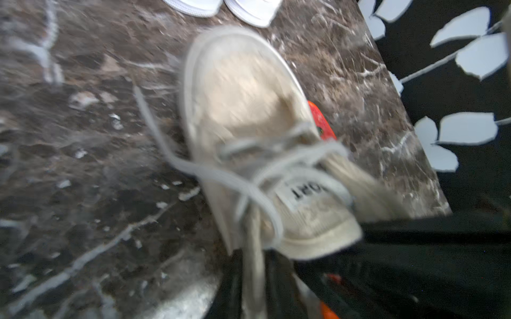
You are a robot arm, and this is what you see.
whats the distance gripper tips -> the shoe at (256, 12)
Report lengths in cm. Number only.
26.0
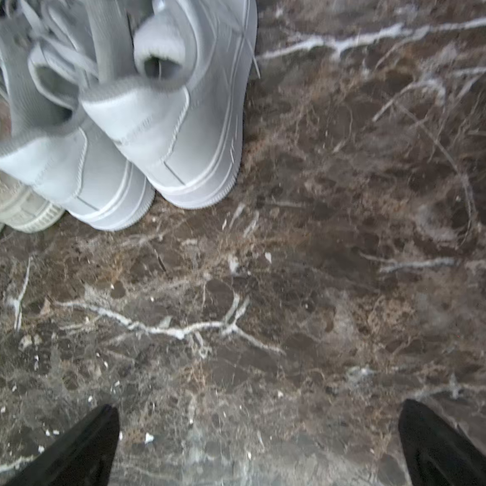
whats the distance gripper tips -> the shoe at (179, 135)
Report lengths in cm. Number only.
16.1
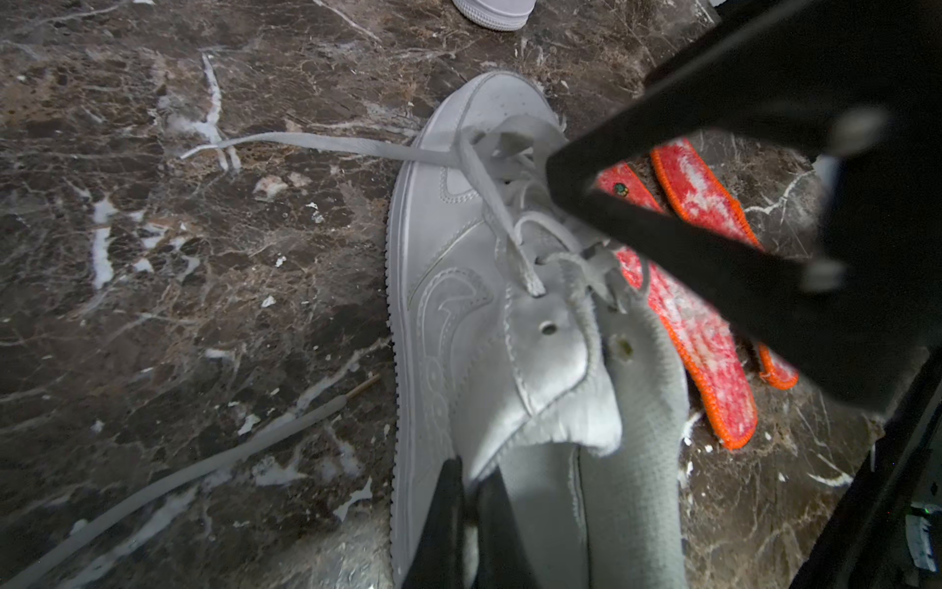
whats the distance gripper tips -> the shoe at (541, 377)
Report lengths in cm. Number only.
3.9
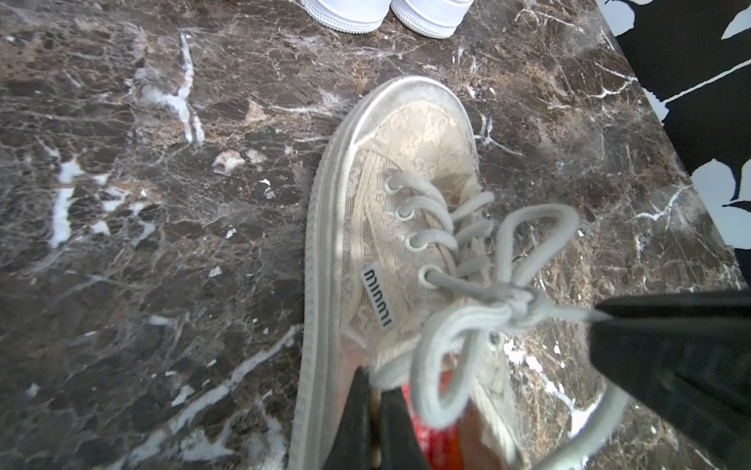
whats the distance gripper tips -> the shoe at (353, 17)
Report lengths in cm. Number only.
22.2
